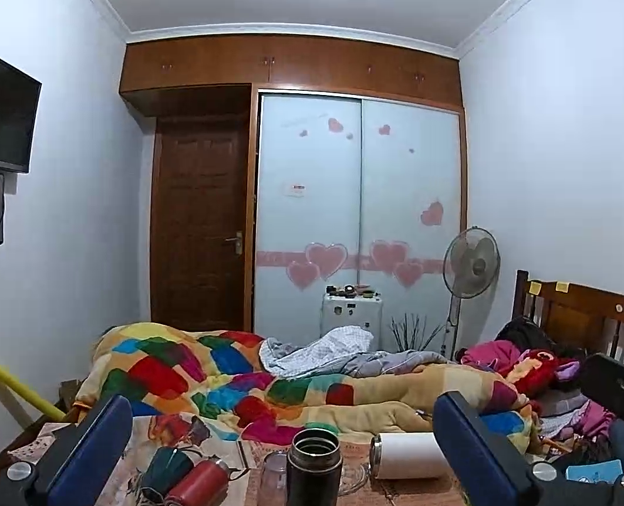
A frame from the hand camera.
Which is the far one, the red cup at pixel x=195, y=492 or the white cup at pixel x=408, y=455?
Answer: The white cup sits farther back.
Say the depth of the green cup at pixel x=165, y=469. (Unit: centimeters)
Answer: Its depth is about 45.0 cm.
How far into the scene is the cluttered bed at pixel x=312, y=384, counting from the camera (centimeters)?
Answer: Estimated at 105.0 cm.
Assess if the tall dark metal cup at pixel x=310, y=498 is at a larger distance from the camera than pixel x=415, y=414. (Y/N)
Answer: N.
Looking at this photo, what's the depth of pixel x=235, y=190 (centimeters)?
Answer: It's about 297.1 cm away.
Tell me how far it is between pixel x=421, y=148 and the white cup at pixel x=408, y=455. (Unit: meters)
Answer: My estimate is 2.331 m.
